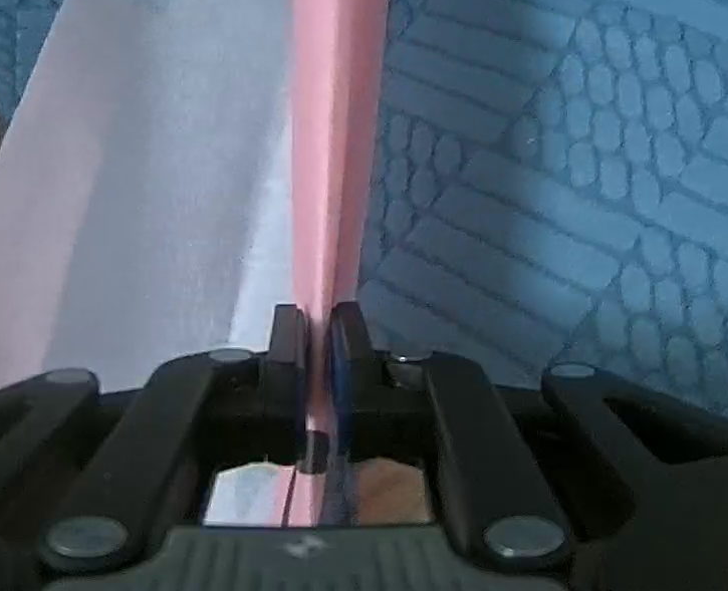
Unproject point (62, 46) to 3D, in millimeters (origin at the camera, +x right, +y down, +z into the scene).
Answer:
(-91, -73, 204)

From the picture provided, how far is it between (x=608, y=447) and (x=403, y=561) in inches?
1.07

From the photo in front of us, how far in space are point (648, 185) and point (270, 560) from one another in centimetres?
15.0

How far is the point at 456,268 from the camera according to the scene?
0.199 metres

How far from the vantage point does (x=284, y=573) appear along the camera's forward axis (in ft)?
0.194

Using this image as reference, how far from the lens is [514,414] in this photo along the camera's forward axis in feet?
0.294

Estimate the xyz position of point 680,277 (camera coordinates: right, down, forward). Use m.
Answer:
(0.075, -0.002, 0.168)

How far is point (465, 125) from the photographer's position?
0.683ft

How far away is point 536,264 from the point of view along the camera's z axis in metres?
0.188

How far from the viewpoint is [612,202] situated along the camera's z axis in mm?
182

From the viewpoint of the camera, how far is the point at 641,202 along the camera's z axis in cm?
17.8

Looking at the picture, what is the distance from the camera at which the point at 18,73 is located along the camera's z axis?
0.260 meters

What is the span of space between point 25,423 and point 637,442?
6.7 centimetres

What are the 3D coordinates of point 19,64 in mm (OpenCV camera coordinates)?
(-133, -86, 257)

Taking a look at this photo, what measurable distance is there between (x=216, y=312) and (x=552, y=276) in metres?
0.094

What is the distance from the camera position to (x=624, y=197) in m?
0.181

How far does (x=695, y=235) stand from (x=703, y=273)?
0.010m

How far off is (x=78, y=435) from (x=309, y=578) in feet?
0.120
